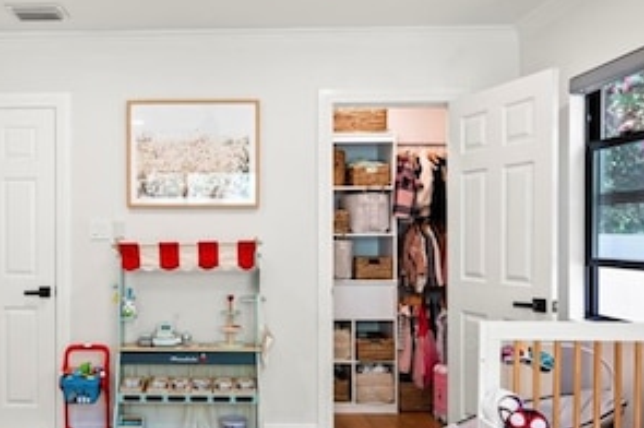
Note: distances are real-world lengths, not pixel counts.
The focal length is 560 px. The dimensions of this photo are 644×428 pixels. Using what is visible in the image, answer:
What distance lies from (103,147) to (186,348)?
1.30m

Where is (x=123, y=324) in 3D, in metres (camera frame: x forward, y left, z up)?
(3.09, 1.18, -0.65)

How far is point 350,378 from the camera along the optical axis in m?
4.05

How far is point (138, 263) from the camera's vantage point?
3032mm

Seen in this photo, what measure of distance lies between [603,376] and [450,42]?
6.52 feet

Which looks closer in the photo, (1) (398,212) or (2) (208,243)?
(2) (208,243)

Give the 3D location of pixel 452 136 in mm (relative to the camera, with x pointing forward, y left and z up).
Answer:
(3603, -707, 436)

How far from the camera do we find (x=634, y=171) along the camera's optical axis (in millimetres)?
3127

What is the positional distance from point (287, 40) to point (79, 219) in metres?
1.63

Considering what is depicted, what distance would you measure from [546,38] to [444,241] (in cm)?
151

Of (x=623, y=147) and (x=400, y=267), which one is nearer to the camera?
(x=623, y=147)

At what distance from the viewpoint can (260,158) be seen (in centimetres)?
338

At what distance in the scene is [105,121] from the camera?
322 cm

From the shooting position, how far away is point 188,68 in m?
3.34

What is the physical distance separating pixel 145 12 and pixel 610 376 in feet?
9.62

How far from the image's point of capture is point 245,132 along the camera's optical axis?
3.37 metres

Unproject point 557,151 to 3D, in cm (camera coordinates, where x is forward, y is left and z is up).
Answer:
(305, -107, 28)

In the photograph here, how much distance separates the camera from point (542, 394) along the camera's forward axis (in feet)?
9.96

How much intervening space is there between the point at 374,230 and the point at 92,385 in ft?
7.27

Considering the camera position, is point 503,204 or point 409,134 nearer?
point 503,204

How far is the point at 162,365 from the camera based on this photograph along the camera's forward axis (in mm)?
3222
